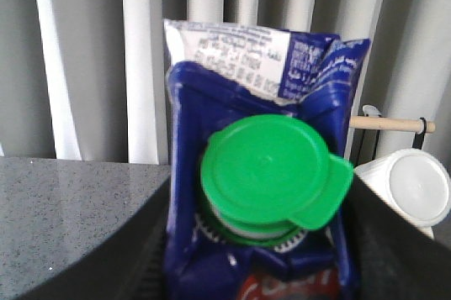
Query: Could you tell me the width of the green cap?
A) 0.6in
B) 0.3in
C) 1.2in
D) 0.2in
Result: C
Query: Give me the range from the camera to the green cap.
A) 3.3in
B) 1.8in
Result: A
